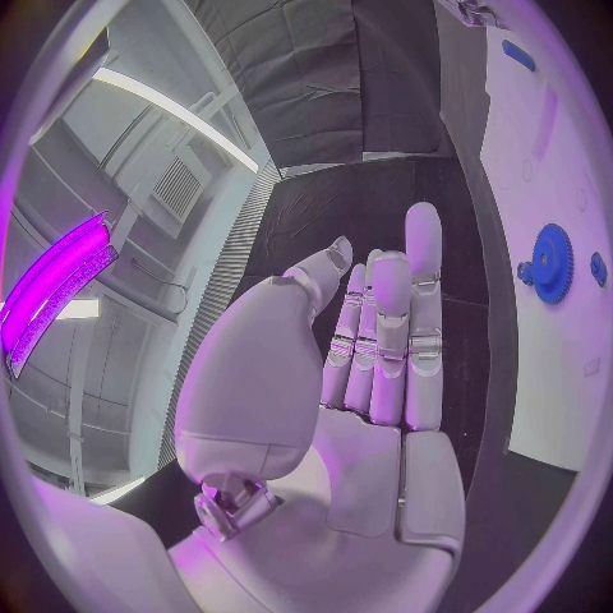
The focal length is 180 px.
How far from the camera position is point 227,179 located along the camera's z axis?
1.777 m

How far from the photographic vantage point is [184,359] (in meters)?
1.172

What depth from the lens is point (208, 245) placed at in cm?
149.8

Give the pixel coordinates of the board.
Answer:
(549,190)

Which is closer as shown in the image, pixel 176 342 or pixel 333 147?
pixel 333 147

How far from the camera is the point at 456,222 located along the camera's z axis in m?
0.643

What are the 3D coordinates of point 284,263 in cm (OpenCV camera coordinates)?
(-15.4, -21.4, 103.3)

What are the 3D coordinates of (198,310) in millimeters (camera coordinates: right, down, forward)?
(-964, 23, 1326)

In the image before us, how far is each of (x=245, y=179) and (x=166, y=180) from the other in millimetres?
869

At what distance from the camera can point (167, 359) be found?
117.6 cm

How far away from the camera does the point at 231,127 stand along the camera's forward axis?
173.4 centimetres

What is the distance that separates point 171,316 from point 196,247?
24.92 inches

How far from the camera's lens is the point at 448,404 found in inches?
20.80

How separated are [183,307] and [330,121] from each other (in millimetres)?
1633

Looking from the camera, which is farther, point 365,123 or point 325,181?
point 325,181

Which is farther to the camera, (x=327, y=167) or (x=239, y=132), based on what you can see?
(x=239, y=132)

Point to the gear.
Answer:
[551,262]

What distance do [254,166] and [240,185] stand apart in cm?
25.0

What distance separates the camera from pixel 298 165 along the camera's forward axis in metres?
1.113
